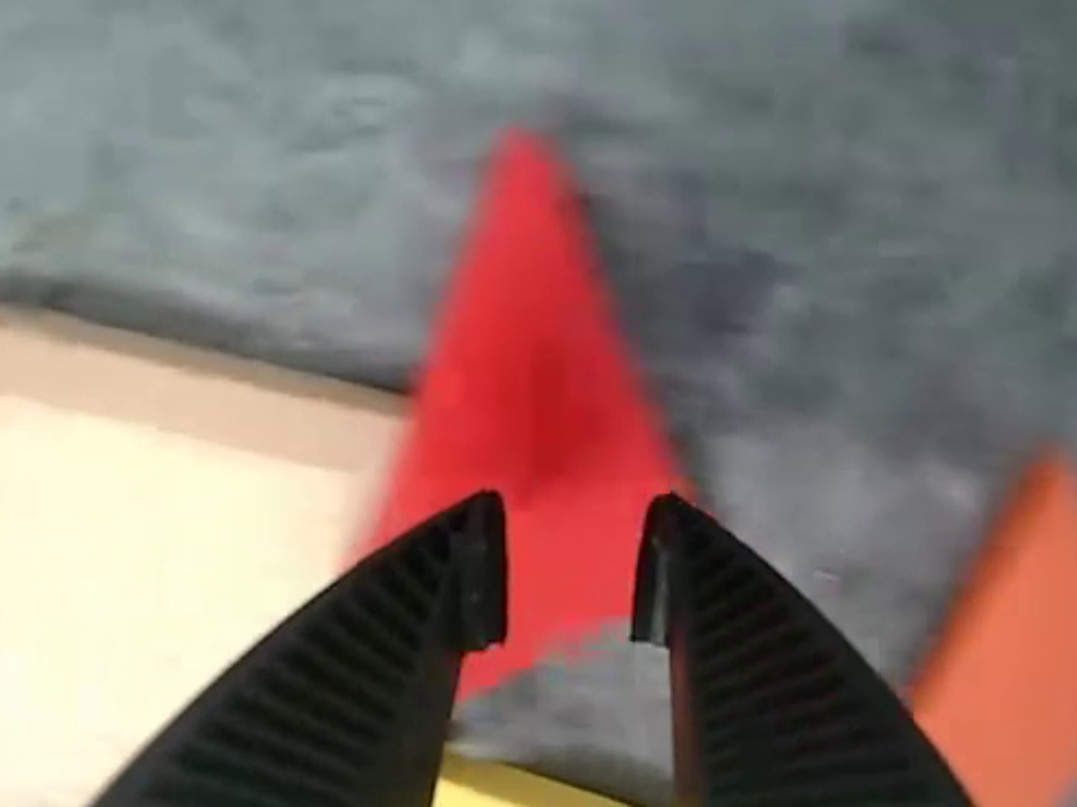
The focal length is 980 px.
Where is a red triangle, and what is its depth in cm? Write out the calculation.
Pixel: (529, 410)
Opposite edges: (419, 390), (676, 472)
Size in pixels = sqrt((676 - 419)^2 + (472 - 390)^2) = 270 px
Real size ≈ 4.0 cm
Distance from the camera = focal length * real size / size in pixels = 980 * 4.0 / 270 = 14.5 cm
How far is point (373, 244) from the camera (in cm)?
13.8
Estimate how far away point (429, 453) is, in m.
0.141
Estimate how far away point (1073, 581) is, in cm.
14.5
